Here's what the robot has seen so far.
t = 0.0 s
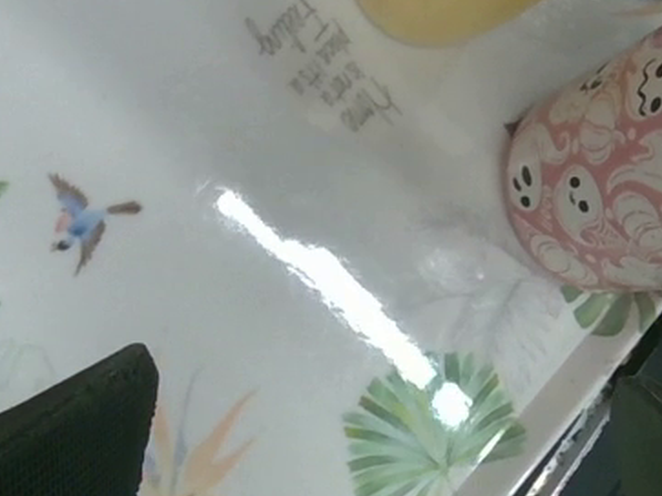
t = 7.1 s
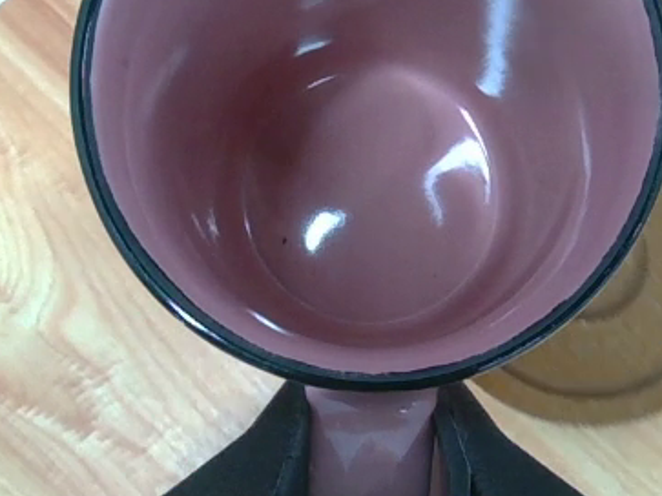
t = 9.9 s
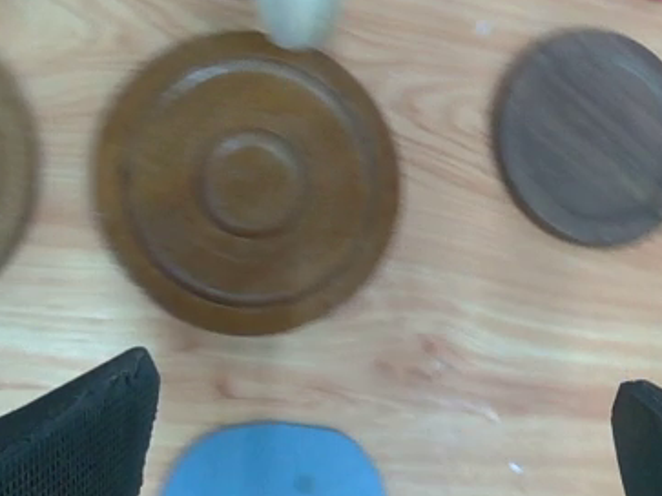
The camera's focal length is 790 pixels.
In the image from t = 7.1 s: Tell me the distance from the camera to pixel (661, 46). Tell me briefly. Roughly 10.9 centimeters.
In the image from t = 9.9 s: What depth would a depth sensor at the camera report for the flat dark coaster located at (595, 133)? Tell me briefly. 31.4 centimeters.
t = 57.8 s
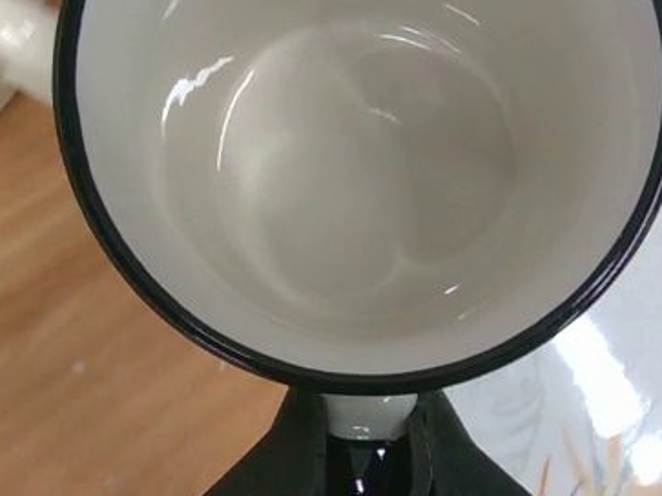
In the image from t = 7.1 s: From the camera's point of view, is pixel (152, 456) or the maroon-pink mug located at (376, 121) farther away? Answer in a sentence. It would be pixel (152, 456).
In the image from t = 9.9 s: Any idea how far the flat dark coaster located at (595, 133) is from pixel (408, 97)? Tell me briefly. roughly 7.7 centimeters
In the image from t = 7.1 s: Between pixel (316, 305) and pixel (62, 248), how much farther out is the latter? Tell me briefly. by 13.0 centimeters
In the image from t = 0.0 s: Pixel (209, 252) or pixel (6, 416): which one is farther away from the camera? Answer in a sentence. Pixel (209, 252) is more distant.
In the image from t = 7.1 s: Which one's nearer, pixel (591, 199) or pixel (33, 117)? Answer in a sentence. That would be pixel (591, 199).
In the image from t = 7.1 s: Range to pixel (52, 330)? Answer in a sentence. It's about 27.5 centimeters away.
